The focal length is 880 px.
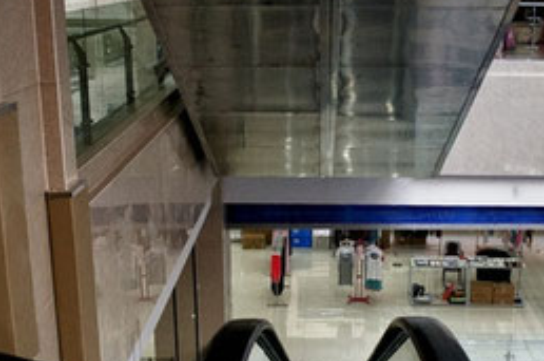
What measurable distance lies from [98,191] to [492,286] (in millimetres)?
10678

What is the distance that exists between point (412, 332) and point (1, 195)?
2367mm

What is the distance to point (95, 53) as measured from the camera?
248 inches

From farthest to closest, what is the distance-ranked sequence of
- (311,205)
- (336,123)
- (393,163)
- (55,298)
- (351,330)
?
(351,330)
(311,205)
(393,163)
(336,123)
(55,298)

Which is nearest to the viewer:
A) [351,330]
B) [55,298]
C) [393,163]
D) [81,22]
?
[55,298]

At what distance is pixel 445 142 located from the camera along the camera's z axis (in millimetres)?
8699

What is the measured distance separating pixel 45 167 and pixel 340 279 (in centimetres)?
1116

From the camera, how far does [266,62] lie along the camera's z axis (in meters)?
6.43

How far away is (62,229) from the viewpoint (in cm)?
498

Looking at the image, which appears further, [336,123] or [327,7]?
[336,123]

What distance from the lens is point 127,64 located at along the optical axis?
7.11 meters

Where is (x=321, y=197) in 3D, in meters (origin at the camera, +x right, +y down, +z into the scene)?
(0.66, 0.23, 11.60)

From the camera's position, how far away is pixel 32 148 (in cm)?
477

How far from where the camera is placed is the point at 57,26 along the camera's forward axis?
197 inches

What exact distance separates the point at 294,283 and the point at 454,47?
10222 millimetres

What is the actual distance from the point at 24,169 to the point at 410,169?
6.15 m

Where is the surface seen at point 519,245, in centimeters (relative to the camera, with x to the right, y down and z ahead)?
(478, 126, 1661)

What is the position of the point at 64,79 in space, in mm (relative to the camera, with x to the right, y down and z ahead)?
(-1168, -569, 5101)

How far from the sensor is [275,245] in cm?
1591

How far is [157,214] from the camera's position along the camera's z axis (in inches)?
285

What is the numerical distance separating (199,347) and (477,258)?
527 centimetres

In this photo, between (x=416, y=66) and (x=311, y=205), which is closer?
(x=416, y=66)
